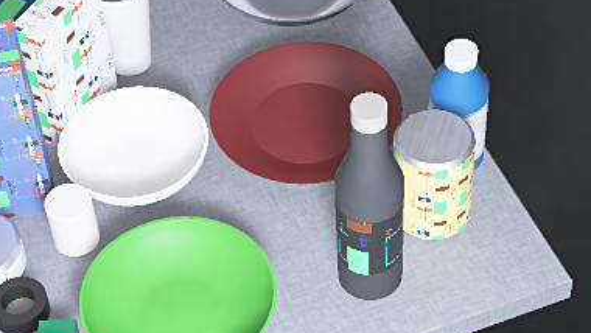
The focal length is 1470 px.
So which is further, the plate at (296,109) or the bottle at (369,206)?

The plate

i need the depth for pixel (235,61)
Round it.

Approximately 156 centimeters

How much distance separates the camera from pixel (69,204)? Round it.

Approximately 137 centimeters

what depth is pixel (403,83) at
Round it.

Approximately 153 centimeters

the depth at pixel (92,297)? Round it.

Approximately 134 centimeters

